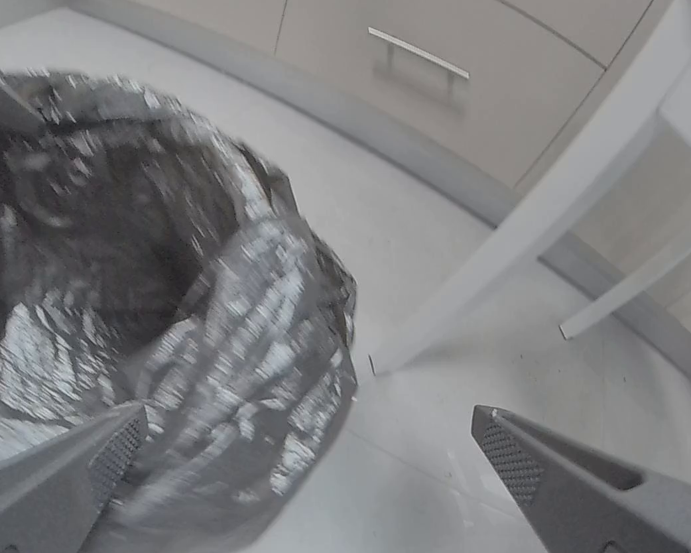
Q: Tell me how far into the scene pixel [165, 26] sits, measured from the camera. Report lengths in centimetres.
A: I'd say 59.1 cm.
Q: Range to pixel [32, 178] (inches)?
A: It's 5.8 in away.
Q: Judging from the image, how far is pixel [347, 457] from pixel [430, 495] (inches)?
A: Looks like 4.0 in.
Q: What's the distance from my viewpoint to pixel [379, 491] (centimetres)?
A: Around 32.5 cm.
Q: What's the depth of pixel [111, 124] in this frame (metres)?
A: It's roughly 0.151 m from the lens.
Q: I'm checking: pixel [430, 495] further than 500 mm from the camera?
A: no
